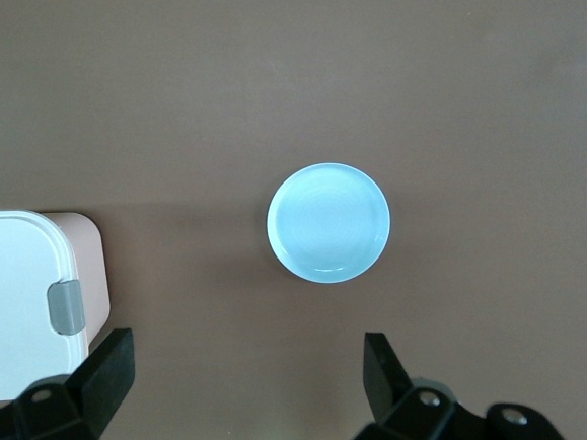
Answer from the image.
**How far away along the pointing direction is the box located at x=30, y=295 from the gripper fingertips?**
Approximately 295 millimeters.

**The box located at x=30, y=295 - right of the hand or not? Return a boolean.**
False

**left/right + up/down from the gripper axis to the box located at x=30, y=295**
282 millimeters to the left, 91 millimeters down.

